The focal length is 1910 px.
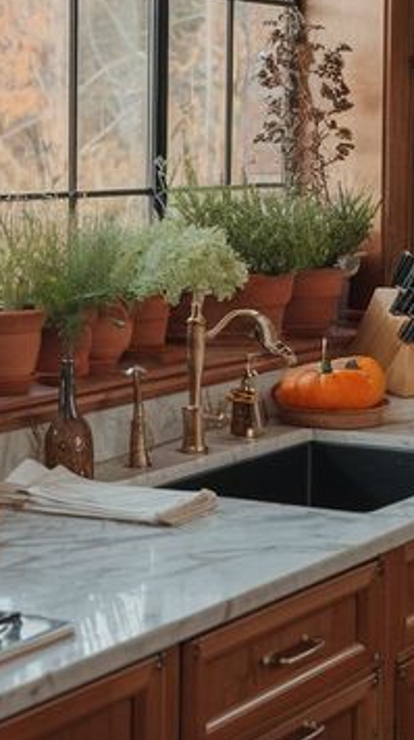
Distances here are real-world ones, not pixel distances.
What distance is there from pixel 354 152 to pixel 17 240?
138cm

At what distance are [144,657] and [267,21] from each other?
2377 millimetres

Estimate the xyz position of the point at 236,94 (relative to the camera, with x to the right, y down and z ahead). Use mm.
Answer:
(64, -604, 4175)

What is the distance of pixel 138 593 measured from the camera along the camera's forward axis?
7.84 ft

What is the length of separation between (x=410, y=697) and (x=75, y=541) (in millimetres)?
632

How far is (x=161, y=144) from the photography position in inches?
153

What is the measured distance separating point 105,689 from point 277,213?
188 cm

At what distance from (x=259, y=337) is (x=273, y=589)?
4.47ft

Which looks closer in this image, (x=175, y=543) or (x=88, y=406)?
(x=175, y=543)

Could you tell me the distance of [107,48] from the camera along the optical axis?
3.72 m

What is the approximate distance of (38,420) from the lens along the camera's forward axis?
3.12m

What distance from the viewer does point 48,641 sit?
6.98ft

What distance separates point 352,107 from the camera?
4324mm

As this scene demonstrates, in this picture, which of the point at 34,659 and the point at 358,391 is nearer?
the point at 34,659

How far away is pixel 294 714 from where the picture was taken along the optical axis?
259 cm

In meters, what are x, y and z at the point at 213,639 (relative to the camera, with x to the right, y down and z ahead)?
(0.01, 0.33, 2.36)

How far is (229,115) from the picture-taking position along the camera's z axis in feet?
13.6

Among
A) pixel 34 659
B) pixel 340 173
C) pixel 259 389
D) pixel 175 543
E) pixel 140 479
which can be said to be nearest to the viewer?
pixel 34 659

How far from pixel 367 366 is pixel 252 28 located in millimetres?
972

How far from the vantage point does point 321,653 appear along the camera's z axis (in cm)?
268

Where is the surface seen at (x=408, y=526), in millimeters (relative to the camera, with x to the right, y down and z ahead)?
(302, 235, 2856)

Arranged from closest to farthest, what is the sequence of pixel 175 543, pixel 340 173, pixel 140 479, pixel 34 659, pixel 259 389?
pixel 34 659 < pixel 175 543 < pixel 140 479 < pixel 259 389 < pixel 340 173
